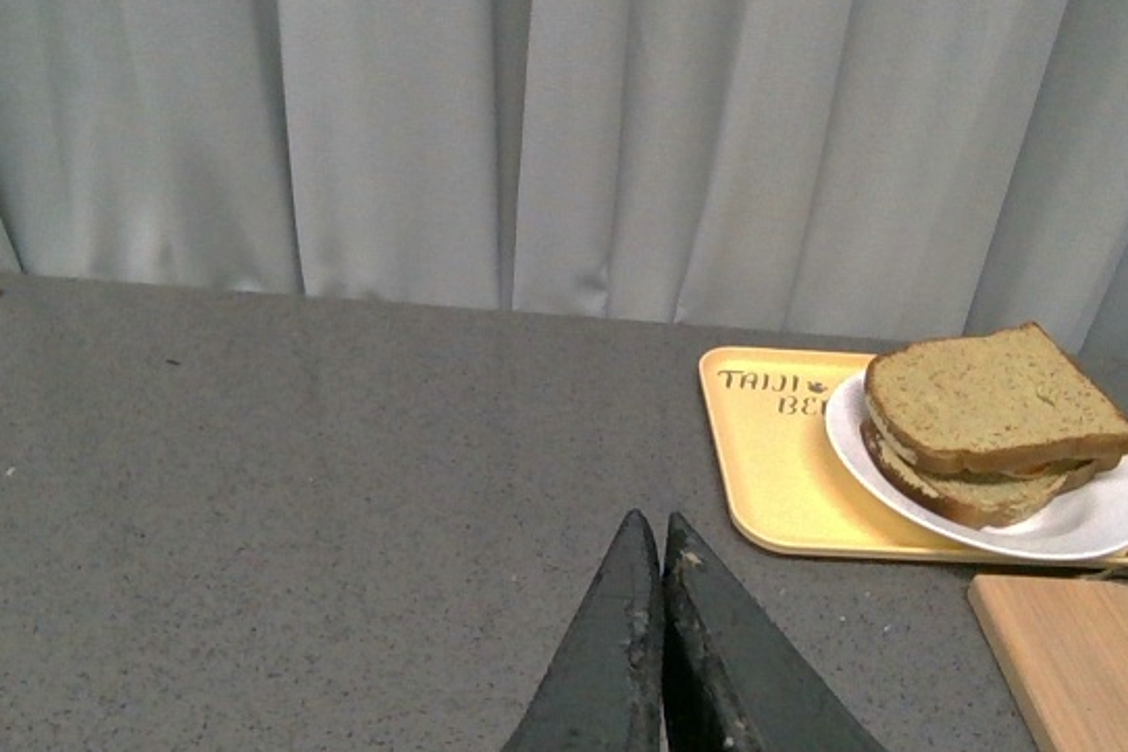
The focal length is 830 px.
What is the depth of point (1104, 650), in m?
0.435
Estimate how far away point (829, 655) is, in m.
0.439
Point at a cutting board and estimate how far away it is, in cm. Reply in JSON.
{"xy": [1116, 667], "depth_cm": 42.7}
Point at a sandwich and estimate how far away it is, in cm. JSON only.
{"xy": [991, 425], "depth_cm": 51.2}
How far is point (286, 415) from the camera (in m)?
0.592
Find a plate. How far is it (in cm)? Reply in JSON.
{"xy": [1097, 519], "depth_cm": 50.9}
